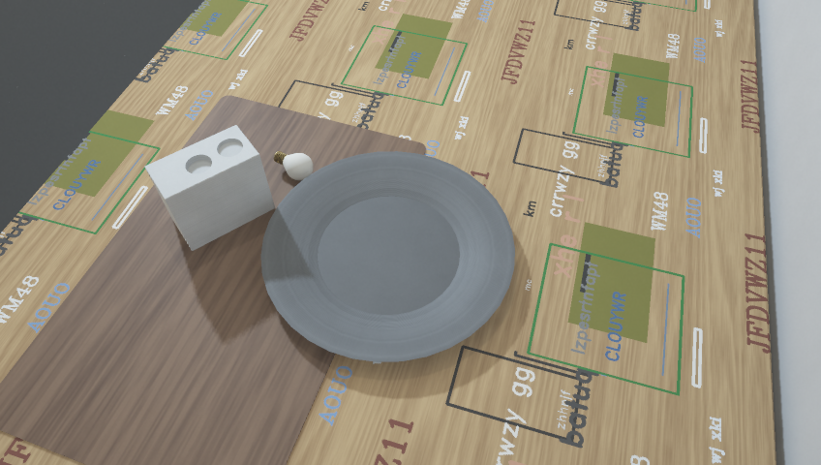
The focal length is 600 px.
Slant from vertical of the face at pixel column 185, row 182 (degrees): 89
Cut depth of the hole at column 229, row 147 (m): 0.004
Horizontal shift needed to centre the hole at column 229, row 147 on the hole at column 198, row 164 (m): 0.030
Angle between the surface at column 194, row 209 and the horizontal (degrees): 90
